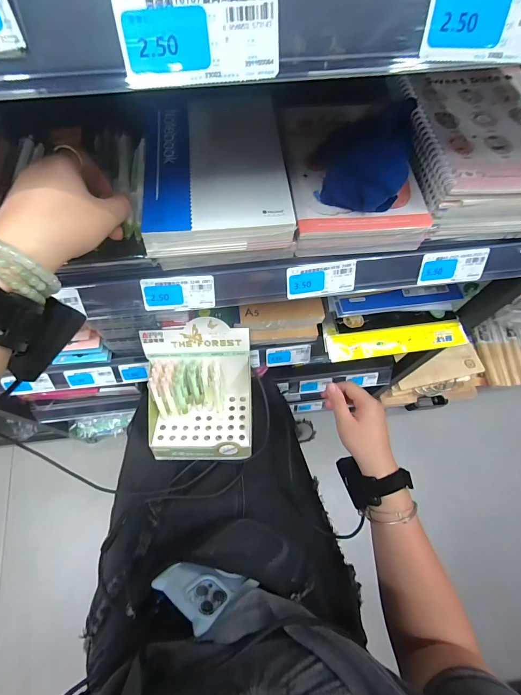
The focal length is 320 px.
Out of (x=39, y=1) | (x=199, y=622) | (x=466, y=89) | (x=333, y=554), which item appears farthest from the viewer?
(x=333, y=554)

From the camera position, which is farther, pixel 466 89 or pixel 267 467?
pixel 267 467

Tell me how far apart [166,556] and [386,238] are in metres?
0.487

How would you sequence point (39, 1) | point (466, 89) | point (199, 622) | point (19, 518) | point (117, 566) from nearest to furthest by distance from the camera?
1. point (39, 1)
2. point (199, 622)
3. point (466, 89)
4. point (117, 566)
5. point (19, 518)

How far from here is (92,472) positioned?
2.854 feet

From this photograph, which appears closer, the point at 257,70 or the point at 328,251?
the point at 257,70

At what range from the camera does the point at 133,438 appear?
22.47 inches

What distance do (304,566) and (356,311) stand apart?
1.254 ft

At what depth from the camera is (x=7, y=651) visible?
781 mm

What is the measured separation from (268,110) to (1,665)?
131.7 centimetres

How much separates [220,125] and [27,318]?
11.31 inches

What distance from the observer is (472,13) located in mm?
178

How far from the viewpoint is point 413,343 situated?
0.551 meters

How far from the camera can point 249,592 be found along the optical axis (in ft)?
1.106

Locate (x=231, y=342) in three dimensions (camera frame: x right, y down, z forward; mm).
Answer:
(-46, -7, 481)

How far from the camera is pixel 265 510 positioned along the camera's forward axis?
1.581 ft

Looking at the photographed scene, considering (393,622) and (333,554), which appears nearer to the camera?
(393,622)

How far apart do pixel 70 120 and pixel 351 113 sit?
34.5 cm

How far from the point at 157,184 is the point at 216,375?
0.919 ft

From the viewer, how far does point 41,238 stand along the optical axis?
0.695ft

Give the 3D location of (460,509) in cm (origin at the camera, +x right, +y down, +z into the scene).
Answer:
(69.9, 57.0, 117.2)

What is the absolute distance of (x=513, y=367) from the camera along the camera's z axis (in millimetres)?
1060

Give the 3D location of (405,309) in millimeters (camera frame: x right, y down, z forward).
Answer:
(243, -64, 566)
